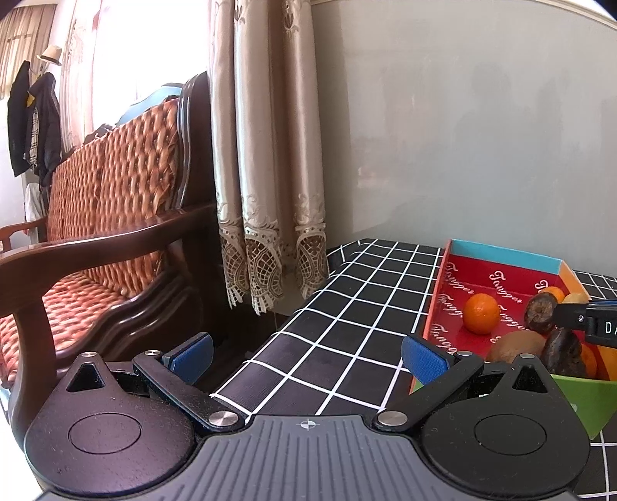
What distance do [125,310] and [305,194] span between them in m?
0.427

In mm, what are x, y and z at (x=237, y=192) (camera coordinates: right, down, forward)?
(-127, -132, 497)

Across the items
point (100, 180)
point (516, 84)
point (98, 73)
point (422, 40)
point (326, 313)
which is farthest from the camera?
point (98, 73)

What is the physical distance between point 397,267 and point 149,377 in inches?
14.91

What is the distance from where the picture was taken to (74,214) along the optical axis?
906 mm

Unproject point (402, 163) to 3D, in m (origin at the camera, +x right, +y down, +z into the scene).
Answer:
(0.180, -0.196, 0.507)

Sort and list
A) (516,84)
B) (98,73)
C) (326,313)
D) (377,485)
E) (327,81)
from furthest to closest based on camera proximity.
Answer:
(98,73), (327,81), (516,84), (326,313), (377,485)

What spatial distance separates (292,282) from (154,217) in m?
0.325

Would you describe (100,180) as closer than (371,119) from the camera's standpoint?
No

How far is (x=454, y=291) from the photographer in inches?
12.83

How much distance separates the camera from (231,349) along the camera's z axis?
641 mm

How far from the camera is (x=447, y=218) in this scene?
0.499 m

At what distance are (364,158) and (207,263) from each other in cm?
39.6

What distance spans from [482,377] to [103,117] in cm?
175.7

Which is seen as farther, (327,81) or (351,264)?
(327,81)

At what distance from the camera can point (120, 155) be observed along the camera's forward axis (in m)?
0.674

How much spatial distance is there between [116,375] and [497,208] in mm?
572

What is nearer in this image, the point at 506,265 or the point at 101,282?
the point at 506,265

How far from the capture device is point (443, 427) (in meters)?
0.053

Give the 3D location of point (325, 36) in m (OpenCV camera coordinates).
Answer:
(0.036, -0.488, 0.469)

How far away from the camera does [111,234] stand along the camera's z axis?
1.291 ft

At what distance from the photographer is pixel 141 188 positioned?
0.608 metres

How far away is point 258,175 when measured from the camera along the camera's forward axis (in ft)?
1.569
